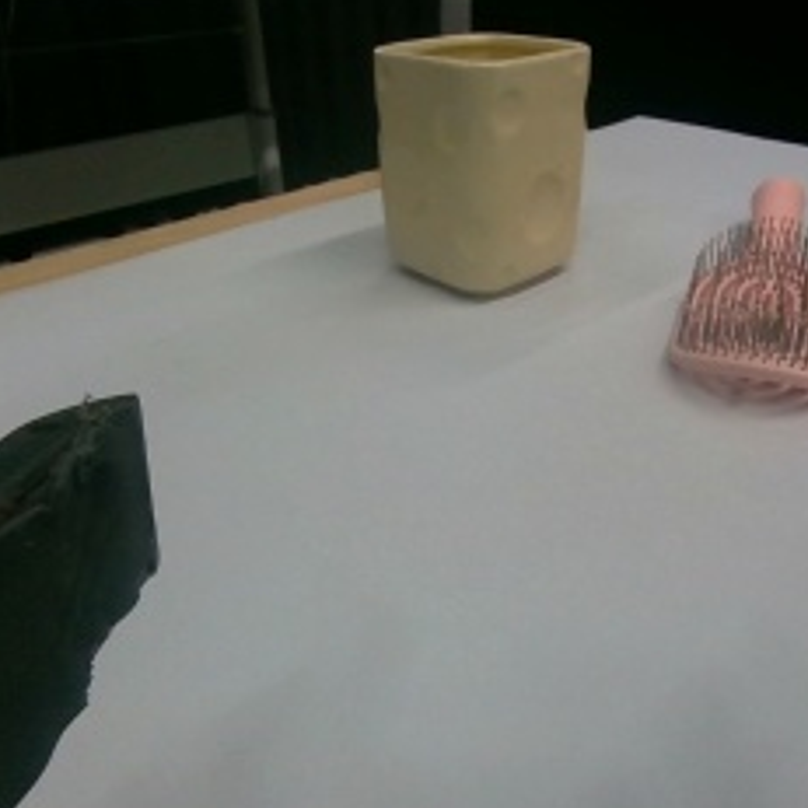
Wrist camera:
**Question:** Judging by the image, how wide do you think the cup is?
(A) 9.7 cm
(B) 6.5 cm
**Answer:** A

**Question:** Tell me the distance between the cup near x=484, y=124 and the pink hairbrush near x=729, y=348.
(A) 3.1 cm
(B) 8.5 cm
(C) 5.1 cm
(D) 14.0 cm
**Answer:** D

